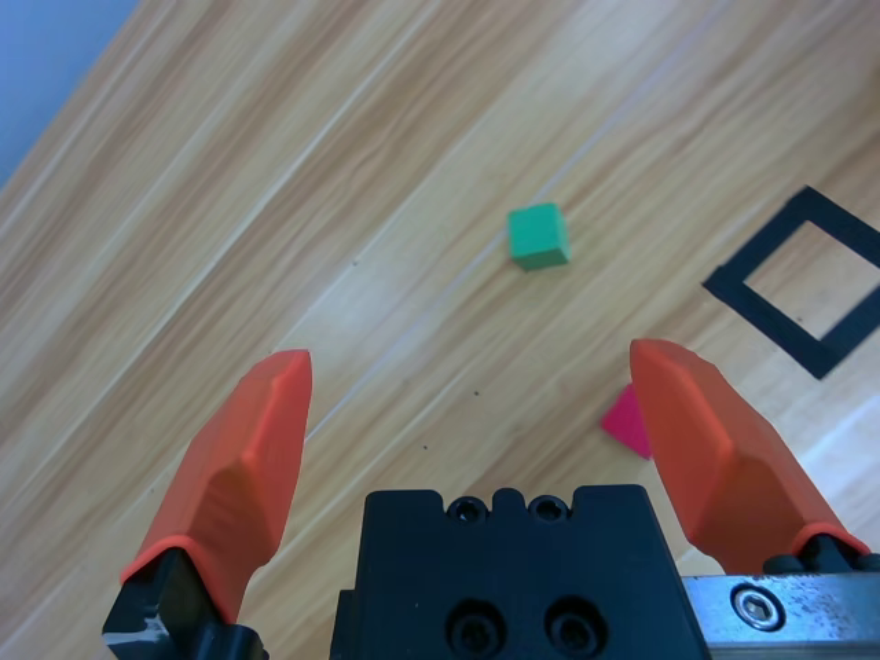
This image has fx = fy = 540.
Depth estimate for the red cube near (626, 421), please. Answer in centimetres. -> ~37.9 cm
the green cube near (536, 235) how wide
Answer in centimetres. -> ~4.7 cm
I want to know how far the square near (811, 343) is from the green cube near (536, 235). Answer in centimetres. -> ~21.0 cm
